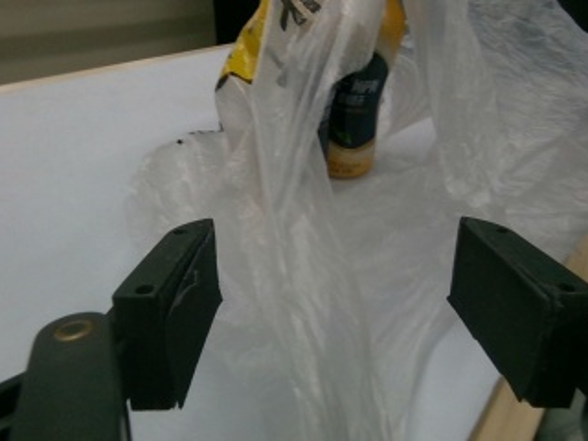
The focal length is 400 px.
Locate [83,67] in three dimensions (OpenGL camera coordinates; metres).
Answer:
(-0.809, 0.591, -1.534)

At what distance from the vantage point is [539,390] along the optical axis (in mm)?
67

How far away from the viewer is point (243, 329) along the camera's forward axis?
21.7 cm

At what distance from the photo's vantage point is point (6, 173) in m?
0.306

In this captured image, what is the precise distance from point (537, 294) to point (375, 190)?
0.268m

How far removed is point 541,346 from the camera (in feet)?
0.212

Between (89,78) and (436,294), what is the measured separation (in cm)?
43.0

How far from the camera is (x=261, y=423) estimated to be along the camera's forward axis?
18.3 cm

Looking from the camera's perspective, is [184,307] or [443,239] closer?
[184,307]

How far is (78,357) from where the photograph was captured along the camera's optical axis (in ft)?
0.194

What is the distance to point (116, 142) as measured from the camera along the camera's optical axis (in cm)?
35.4

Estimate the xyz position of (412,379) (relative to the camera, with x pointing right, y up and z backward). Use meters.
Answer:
(0.062, -0.083, -0.207)

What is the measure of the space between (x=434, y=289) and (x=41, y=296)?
23.5cm

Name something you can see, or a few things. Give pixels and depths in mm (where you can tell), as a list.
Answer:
- yellow packet [247, 50]
- dark bottle [355, 114]: 305 mm

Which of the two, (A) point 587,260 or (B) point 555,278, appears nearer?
(B) point 555,278

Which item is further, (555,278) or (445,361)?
(445,361)

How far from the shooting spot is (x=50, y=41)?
1.400m

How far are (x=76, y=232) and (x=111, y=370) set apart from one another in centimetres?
23.9
